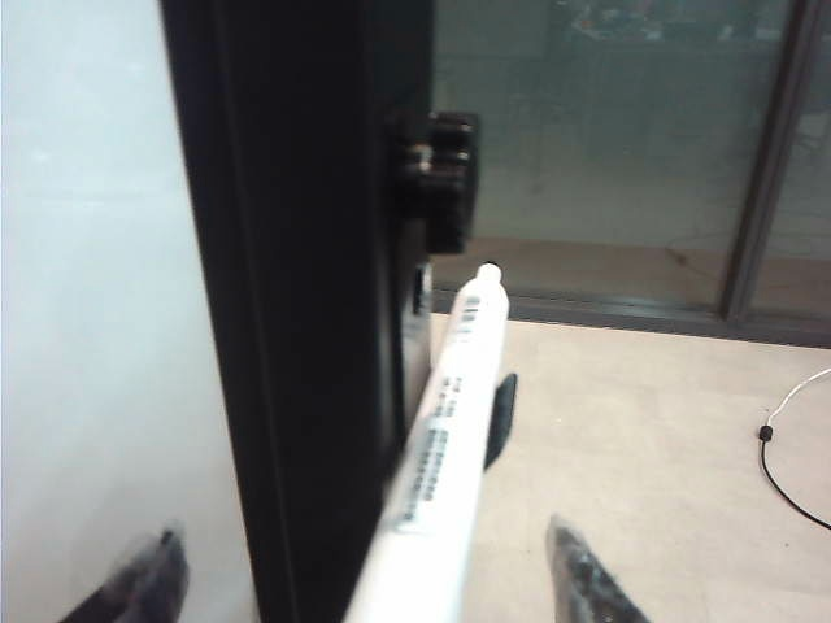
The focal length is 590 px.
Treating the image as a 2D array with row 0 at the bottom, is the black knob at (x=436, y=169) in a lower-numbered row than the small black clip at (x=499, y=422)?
no
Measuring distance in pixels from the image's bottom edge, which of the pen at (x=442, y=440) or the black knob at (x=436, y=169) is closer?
the pen
